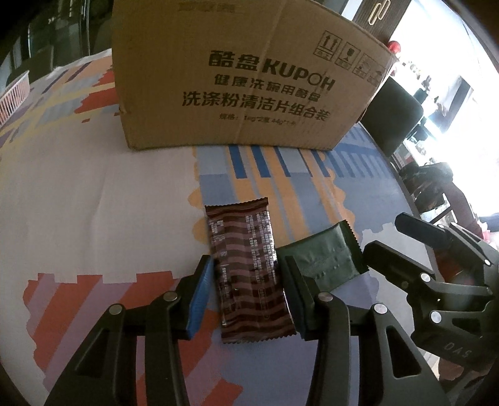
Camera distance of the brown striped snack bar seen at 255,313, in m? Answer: 0.107 m
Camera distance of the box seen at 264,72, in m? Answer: 0.111 m
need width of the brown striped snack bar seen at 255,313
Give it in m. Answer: 0.037 m
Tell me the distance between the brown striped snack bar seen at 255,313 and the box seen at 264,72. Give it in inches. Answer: 6.4 in
